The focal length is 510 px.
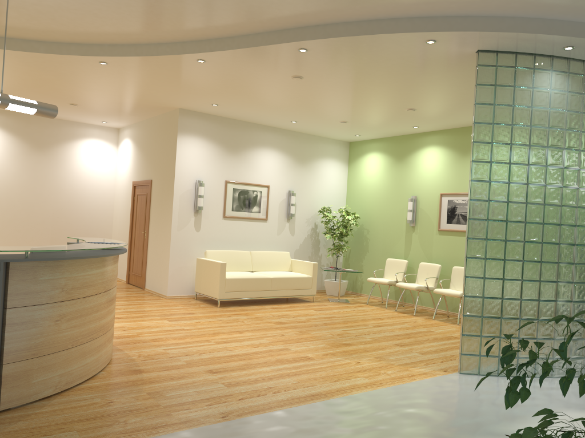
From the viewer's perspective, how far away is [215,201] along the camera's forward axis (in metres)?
9.35

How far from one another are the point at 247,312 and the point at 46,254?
4.33 metres

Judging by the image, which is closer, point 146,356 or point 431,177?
point 146,356

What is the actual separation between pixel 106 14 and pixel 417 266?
22.5 feet

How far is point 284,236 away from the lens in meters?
10.3

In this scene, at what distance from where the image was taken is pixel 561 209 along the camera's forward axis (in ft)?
17.4

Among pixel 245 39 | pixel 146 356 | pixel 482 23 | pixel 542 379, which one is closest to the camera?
pixel 542 379

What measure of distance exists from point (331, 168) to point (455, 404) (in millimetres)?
7290

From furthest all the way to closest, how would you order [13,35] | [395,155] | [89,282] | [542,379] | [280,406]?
[395,155], [13,35], [89,282], [280,406], [542,379]

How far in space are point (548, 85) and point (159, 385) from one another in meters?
4.81

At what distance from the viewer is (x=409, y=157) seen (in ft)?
32.7

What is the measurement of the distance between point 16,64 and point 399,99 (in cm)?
531

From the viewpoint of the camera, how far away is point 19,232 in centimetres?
1028

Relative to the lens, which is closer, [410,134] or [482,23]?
[482,23]

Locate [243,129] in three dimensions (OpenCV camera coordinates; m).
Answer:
(-0.94, -1.71, 9.66)

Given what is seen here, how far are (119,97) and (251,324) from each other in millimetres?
4376

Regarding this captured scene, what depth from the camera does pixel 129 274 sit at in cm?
1039

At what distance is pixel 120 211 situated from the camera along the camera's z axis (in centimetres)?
1102

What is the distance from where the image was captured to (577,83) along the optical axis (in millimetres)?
5335

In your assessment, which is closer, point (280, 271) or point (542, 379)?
point (542, 379)

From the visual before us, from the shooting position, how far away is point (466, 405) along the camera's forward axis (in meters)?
4.26

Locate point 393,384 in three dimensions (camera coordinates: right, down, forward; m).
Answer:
(0.94, 1.54, 4.73)

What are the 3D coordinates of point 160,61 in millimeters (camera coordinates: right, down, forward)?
(-1636, -1954, 6268)
